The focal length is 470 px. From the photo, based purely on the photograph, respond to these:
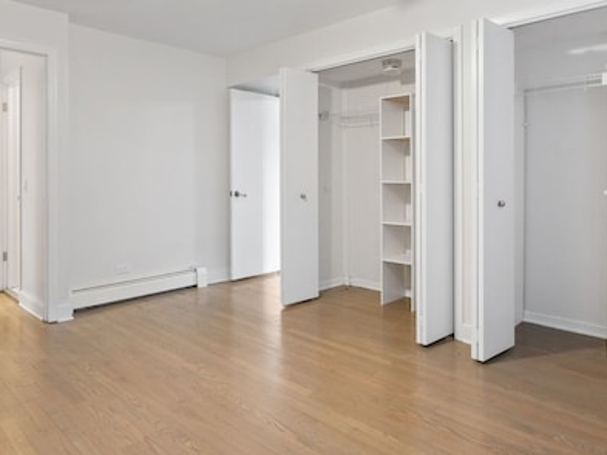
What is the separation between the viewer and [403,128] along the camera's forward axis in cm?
445

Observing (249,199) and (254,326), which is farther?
(249,199)

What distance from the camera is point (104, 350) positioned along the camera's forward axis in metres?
3.36

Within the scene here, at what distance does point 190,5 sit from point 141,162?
68.0 inches

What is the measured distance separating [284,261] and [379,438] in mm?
2376

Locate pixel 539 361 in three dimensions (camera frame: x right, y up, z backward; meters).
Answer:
(1.51, -0.85, -2.95)

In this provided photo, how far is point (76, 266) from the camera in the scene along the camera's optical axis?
14.5 feet

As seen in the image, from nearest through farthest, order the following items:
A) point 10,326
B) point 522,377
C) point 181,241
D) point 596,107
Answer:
point 522,377 < point 596,107 < point 10,326 < point 181,241

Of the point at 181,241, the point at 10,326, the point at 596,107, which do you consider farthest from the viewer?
the point at 181,241

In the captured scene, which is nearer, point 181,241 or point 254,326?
point 254,326

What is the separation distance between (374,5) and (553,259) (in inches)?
97.7

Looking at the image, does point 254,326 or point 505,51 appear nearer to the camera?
point 505,51

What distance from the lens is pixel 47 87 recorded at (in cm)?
393

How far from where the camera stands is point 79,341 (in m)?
3.58

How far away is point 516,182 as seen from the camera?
3.71 metres

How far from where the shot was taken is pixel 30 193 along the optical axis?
4425 mm

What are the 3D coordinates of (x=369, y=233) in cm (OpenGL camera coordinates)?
(73, -6, -503)

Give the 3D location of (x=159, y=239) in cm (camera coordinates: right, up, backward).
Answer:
(-146, -11, -496)

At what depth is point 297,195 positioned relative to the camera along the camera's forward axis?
4.45m

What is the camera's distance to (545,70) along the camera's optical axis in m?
3.51

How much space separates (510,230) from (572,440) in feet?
4.60

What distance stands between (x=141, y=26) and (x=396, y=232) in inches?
120

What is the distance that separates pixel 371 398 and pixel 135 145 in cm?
345
